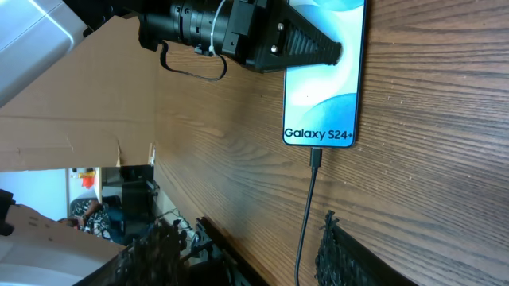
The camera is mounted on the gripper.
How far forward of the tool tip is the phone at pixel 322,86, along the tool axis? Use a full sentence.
Depth-wise, along the approach, the phone at pixel 322,86 lies in front of the fingers by 195 mm.
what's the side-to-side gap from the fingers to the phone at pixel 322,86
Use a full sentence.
The left-right offset of the phone at pixel 322,86 with respect to the end effector is 71 mm to the right.
